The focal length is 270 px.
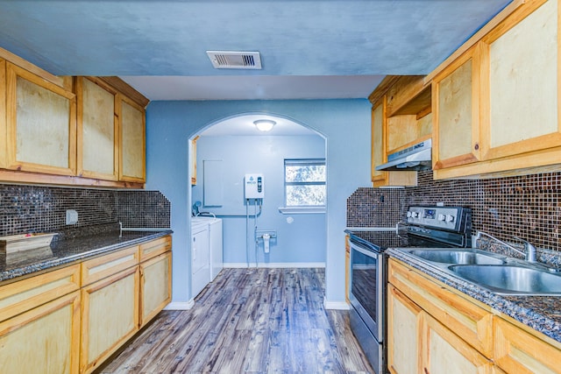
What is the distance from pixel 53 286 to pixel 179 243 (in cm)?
144

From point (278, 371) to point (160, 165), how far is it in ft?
7.42

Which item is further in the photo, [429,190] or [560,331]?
[429,190]

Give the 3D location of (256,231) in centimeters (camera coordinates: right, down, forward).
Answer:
(-40, 75, 459)

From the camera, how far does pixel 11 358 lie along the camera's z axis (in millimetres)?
1304

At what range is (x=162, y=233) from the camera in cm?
276

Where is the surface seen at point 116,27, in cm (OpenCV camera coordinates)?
(-81, -78, 135)

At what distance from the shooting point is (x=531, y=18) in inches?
43.1

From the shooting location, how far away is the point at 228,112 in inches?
116

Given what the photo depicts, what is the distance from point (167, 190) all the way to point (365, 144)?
86.7 inches

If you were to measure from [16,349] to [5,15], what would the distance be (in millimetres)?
1574

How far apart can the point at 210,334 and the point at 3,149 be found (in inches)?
79.3

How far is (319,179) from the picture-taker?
4.72 m

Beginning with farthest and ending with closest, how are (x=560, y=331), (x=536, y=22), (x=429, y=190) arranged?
1. (x=429, y=190)
2. (x=536, y=22)
3. (x=560, y=331)

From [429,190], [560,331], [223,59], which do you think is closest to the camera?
[560,331]

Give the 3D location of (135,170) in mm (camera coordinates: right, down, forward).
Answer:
(-1479, -170, 2793)

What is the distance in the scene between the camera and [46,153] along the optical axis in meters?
1.79

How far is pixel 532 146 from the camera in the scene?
1.08 metres

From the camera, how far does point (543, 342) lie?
79 cm

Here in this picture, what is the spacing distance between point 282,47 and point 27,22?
124cm

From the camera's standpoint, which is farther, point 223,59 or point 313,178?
point 313,178

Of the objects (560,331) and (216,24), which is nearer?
(560,331)

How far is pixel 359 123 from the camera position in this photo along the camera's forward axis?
2953mm
